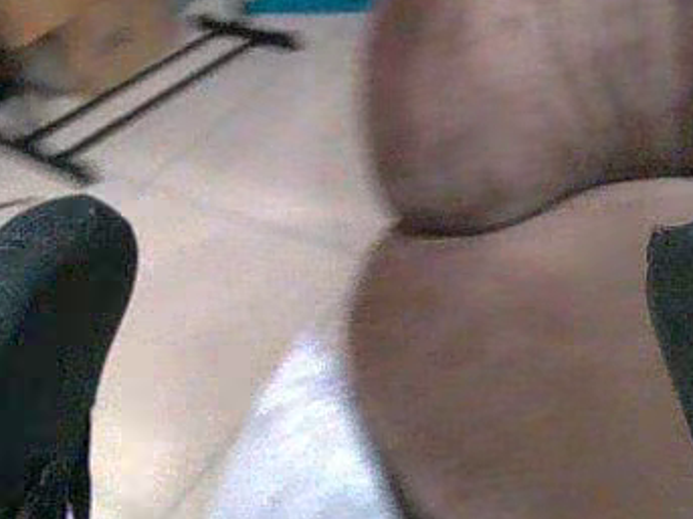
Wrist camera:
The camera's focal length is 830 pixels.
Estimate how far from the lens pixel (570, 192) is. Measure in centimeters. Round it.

Approximately 87 centimeters.

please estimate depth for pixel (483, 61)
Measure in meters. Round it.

Approximately 0.75 meters.

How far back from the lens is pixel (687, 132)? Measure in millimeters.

Approximately 837 millimeters.

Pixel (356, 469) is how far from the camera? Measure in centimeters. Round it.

Approximately 68 centimeters.

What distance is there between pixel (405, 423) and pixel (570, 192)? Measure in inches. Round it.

Approximately 13 inches.

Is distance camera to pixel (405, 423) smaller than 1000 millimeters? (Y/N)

Y.

